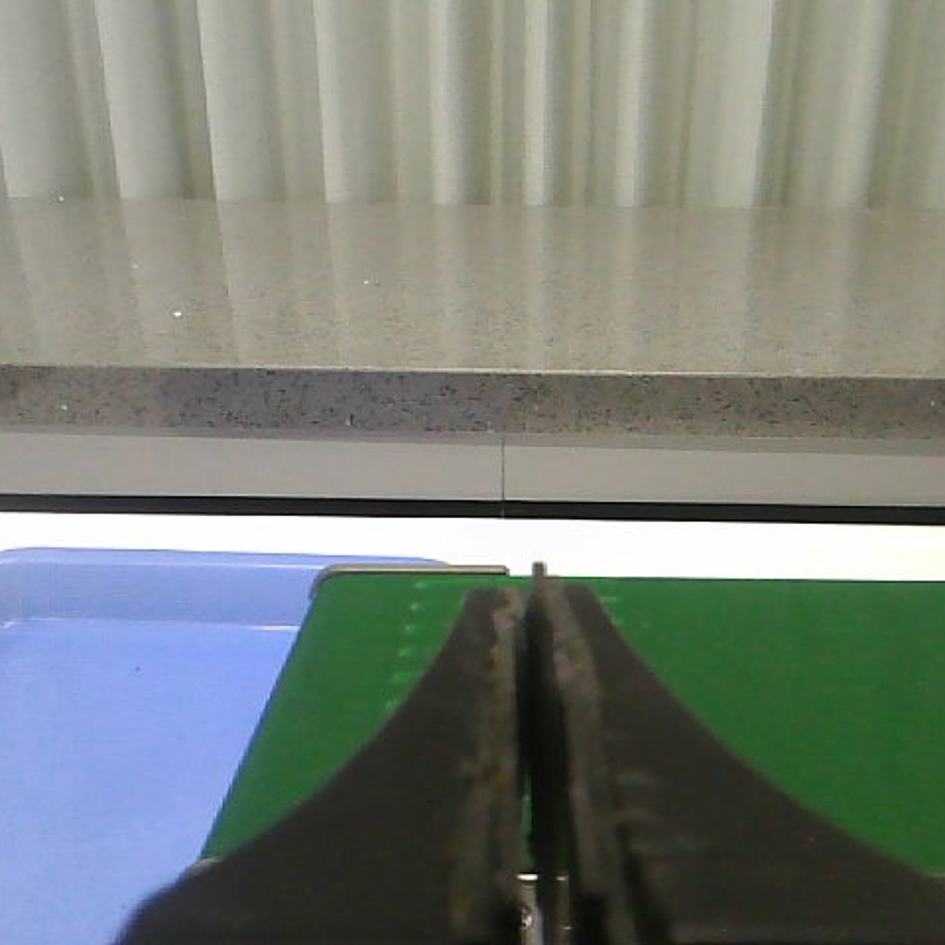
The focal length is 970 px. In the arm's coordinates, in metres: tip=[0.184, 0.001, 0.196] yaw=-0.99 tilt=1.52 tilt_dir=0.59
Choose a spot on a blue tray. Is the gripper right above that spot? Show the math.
Blue tray: pixel (69, 707)
Spot straight below the gripper: below the image
Error right in the image ~ -0.191 m
Error up in the image ~ 0.244 m
Image right, in the arm's axes = (cos(yaw), sin(yaw)) = (cos(-0.99), sin(-0.99)) = (0.549, -0.836)
Image up, in the arm's axes = (-sin(yaw), cos(yaw)) = (0.836, 0.549)
Move = error right * image right + error up * image up = -0.191 * (0.549, -0.836) + 0.244 * (0.836, 0.549) = (0.099, 0.294) m
New position = tip + move = (0.184, 0.001) + (0.099, 0.294) = (0.283, 0.295) m
Distance to move = sqrt(0.099**2 + 0.294**2) = 0.310 m
Lined up (within 0.02 m)? 0.310 >= 0.02, so no
